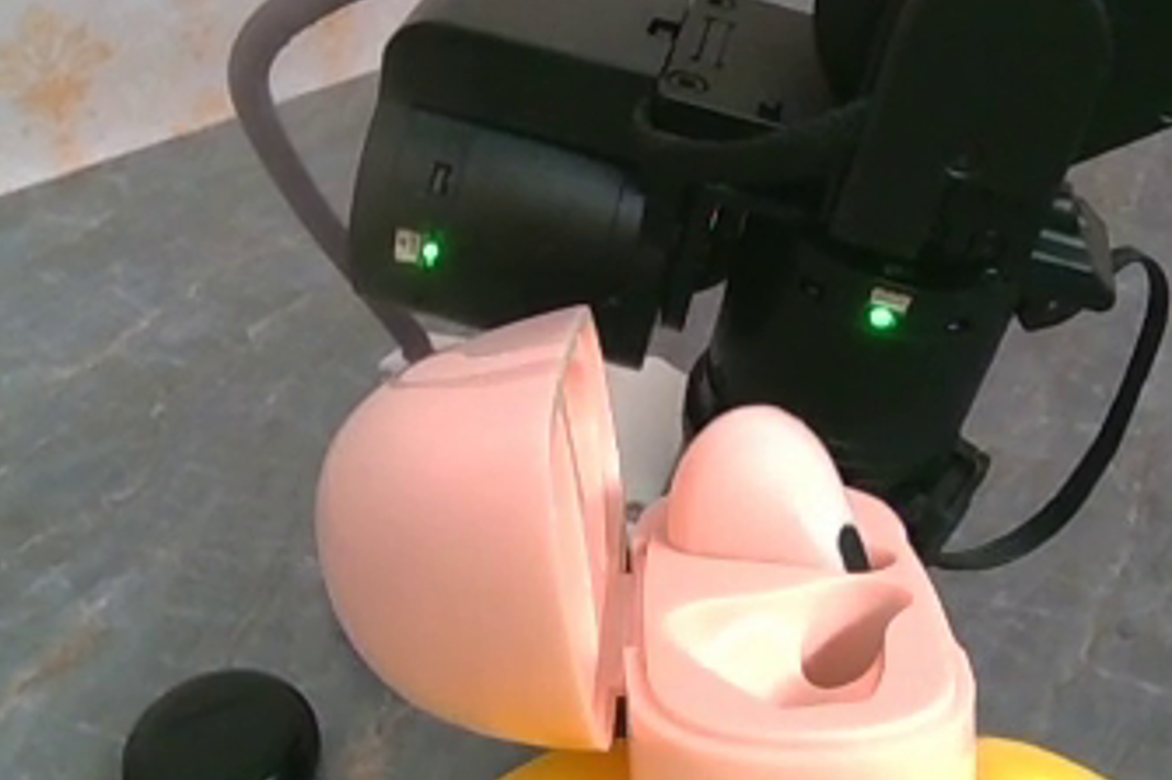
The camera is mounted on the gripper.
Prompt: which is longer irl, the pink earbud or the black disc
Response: The black disc.

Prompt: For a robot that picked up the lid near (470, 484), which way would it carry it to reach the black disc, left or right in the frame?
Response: Left.

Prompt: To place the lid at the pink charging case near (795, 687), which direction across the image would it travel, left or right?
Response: Right.

